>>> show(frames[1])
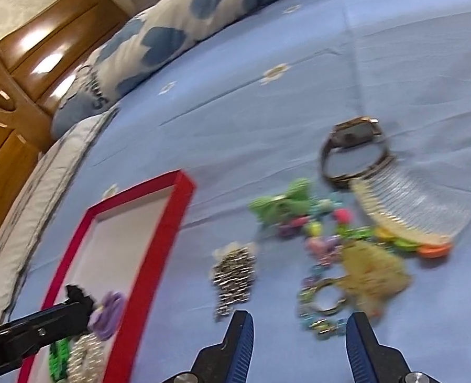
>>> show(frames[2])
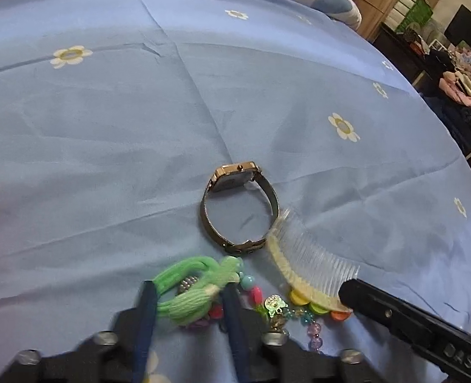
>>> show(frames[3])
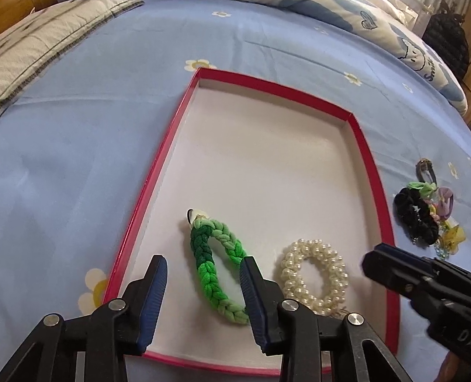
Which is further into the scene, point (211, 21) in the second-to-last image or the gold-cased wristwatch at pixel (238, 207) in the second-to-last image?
Point (211, 21) in the second-to-last image
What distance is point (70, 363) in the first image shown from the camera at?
Approximately 26.9 cm
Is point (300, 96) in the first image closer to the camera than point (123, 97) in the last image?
No
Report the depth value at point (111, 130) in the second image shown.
Approximately 17.8 cm
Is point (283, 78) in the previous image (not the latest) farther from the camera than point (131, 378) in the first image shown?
Yes
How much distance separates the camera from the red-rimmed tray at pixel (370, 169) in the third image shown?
Approximately 22.0 cm
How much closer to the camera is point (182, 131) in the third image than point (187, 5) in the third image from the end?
57.4 cm
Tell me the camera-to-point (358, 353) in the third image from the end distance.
Approximately 8.8 cm
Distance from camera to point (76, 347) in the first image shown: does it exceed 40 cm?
No
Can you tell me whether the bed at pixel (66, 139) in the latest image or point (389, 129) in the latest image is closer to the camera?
The bed at pixel (66, 139) in the latest image
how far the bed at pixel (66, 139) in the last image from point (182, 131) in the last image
Approximately 12.4 cm
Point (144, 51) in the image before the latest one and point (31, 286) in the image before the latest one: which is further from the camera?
Point (144, 51) in the image before the latest one
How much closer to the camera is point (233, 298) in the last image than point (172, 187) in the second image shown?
3.1 cm
